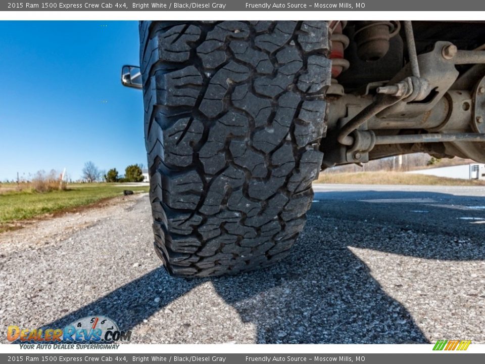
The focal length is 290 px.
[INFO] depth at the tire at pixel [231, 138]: 47 centimeters
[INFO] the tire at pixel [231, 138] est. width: 29 centimeters
